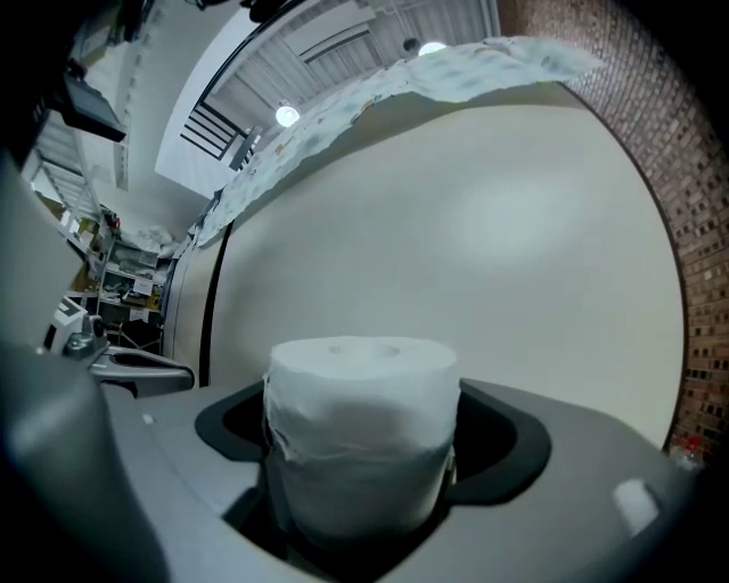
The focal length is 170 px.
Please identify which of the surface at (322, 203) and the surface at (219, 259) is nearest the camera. the surface at (322, 203)
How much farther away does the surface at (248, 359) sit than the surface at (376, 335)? 113 mm
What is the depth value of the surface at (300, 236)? 239 mm
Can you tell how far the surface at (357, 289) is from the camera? 168 mm
